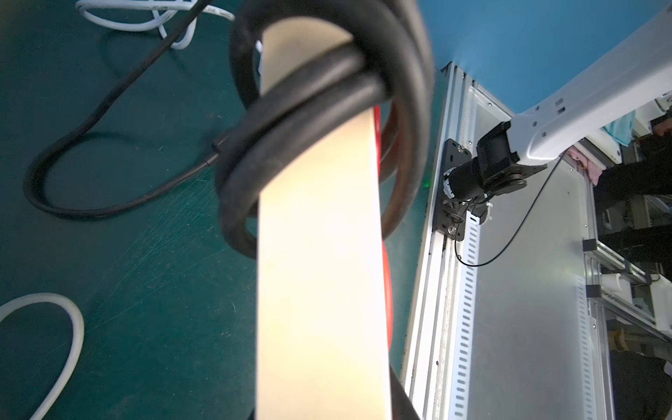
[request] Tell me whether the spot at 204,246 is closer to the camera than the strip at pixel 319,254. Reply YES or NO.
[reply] NO
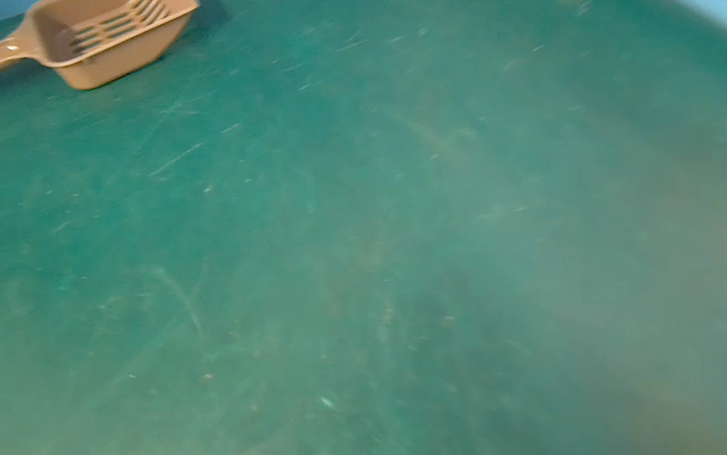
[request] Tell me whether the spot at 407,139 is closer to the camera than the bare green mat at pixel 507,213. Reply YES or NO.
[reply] NO
